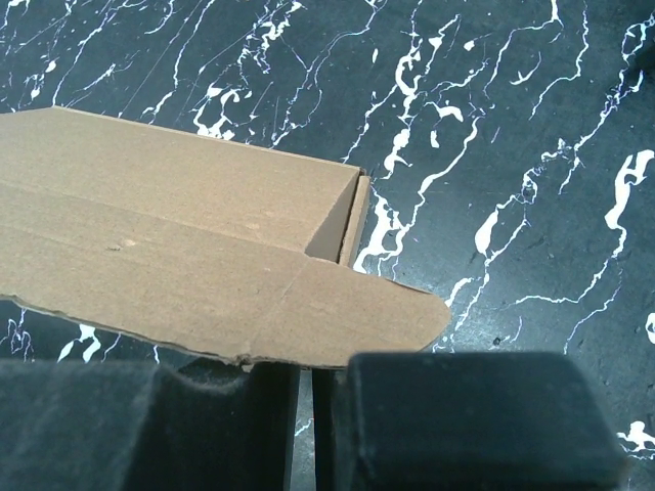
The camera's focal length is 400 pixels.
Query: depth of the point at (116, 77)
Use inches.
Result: Approx. 10.8 in
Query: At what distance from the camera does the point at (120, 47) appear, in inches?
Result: Approx. 11.0 in
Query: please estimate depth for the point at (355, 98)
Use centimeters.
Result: Approx. 25.4 cm
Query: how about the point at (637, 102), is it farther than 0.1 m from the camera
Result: Yes
